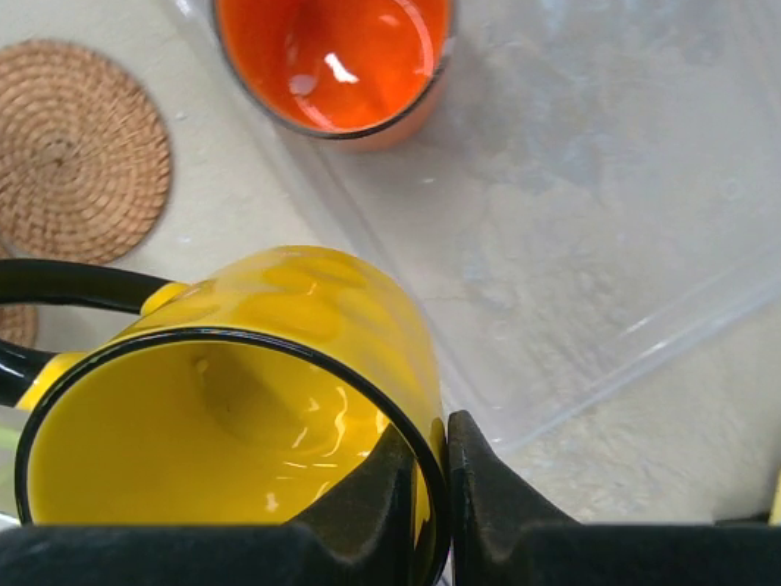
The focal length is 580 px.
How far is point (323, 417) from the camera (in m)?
0.173
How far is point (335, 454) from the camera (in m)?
0.173
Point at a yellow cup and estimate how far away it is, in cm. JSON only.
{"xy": [256, 381], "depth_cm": 16.9}
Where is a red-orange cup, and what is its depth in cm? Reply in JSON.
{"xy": [347, 72], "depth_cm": 28.1}
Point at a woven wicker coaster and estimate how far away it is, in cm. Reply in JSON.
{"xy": [63, 141], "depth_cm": 28.6}
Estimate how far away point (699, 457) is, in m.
0.347
